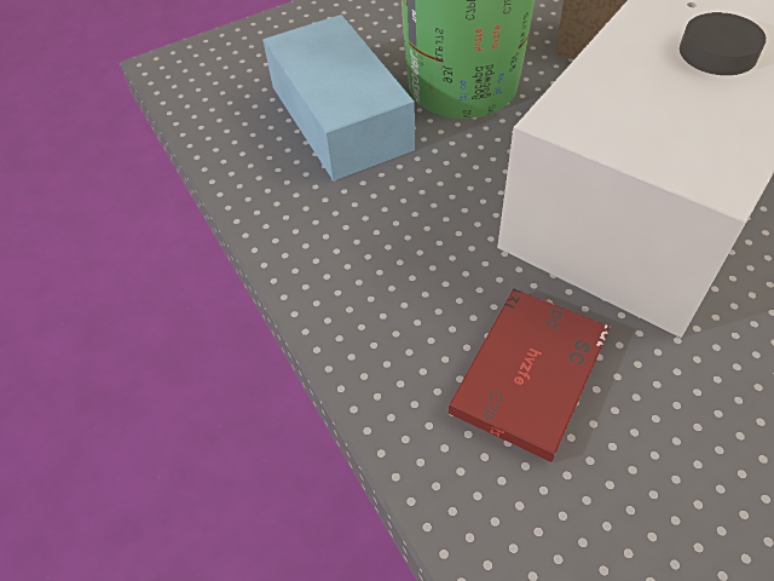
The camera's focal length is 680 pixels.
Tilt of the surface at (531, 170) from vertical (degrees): 0 degrees
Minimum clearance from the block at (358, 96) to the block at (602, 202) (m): 0.07 m
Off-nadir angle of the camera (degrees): 37 degrees
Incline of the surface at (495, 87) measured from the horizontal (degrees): 86 degrees
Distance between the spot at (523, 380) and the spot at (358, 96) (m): 0.17 m
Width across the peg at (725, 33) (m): 0.03 m
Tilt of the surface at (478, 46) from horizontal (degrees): 88 degrees
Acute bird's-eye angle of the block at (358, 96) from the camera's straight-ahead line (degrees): 23 degrees
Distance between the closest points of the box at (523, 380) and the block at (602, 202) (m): 0.02 m
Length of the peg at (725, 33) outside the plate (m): 0.01 m
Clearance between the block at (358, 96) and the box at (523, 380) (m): 0.11 m
